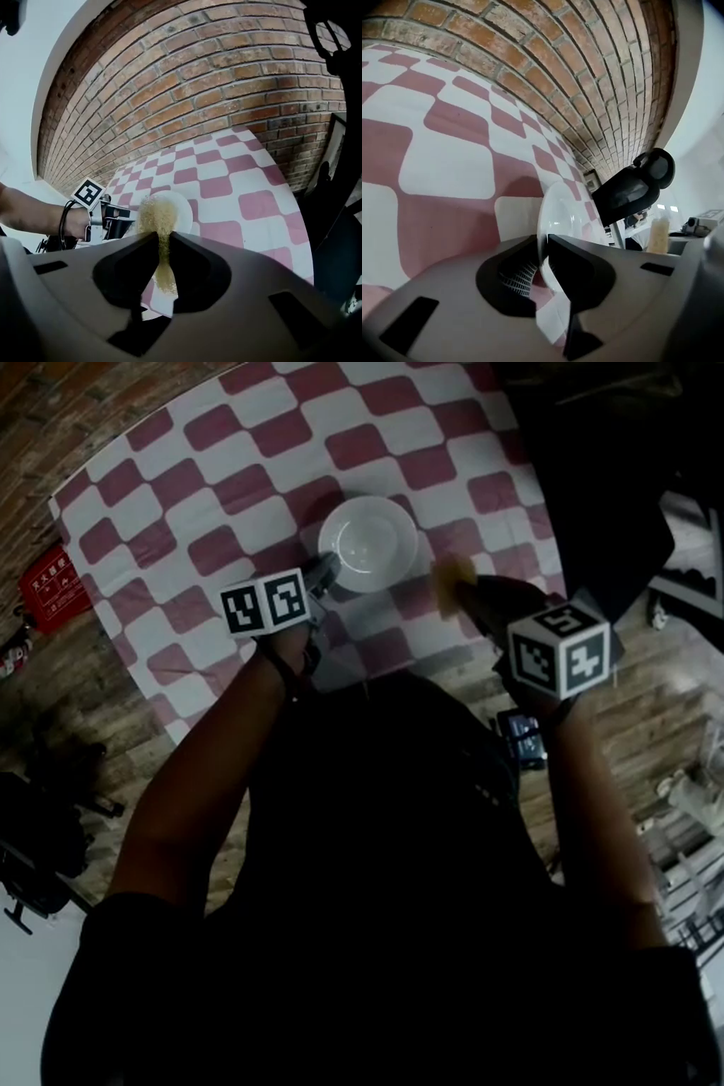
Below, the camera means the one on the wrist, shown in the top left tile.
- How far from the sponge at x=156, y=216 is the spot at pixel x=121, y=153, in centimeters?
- 63.2 cm.
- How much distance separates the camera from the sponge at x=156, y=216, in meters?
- 0.105 m.
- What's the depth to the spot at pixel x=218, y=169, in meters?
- 0.322 m.
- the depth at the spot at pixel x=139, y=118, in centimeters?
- 43.0 cm.
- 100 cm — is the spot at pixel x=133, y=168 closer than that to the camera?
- Yes.
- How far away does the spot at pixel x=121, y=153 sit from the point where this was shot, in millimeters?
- 589 mm.
